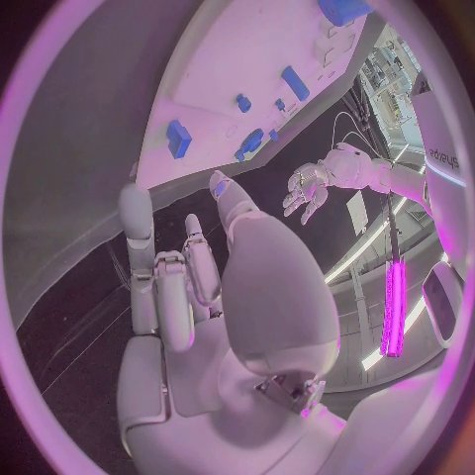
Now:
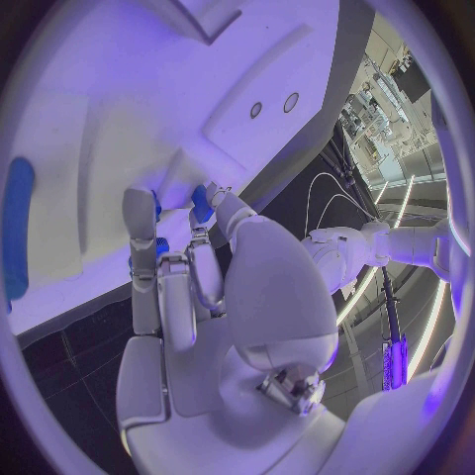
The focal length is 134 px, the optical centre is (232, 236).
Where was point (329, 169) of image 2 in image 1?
[348, 111]
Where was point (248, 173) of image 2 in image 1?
[301, 104]
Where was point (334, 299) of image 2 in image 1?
[347, 232]
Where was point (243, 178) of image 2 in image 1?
[298, 106]
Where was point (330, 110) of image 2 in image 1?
[350, 72]
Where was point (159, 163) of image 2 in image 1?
[284, 90]
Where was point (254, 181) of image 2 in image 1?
[300, 110]
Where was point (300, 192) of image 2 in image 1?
[323, 127]
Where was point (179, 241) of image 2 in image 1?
hidden
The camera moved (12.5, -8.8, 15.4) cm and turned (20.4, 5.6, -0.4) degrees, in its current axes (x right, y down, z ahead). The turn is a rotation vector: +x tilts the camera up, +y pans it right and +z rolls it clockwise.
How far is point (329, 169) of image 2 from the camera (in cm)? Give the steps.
Match in image 1: (348, 111)
Lens distortion: too large to triangulate
Depth ≈ 55.3 cm
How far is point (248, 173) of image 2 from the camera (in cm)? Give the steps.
Match in image 1: (301, 104)
Lens distortion: too large to triangulate
Depth ≈ 20.0 cm
